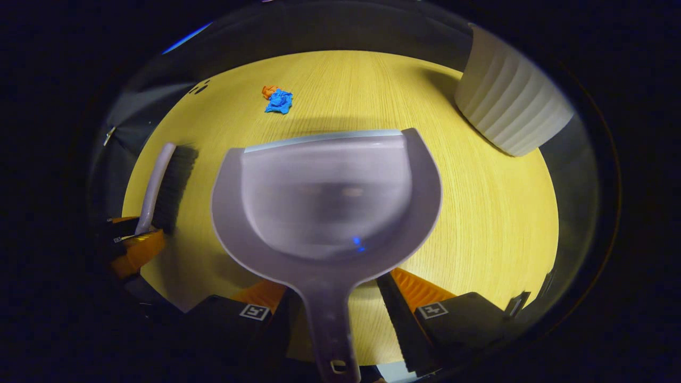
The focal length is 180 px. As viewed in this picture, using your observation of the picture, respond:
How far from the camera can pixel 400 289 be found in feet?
0.32

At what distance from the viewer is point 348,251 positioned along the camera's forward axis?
0.14 m

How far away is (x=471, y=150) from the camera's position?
0.17m

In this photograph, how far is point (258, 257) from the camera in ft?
0.38

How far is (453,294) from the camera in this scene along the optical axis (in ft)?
0.25

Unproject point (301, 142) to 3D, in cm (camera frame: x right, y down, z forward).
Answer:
(-4.1, -6.2, 16.5)

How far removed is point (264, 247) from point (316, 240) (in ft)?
0.16

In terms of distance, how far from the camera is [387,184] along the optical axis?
0.15 m

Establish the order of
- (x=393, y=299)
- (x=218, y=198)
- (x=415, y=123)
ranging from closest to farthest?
(x=393, y=299) → (x=218, y=198) → (x=415, y=123)

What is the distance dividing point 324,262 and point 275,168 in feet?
0.37

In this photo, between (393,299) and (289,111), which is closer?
(393,299)

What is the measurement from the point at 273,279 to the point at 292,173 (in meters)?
0.11

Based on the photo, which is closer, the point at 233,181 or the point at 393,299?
the point at 393,299

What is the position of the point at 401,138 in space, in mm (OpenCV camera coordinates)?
(62, -68, 160)

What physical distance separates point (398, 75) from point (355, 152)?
24.2cm

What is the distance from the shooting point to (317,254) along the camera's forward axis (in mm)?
139

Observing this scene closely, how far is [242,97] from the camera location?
22.8cm
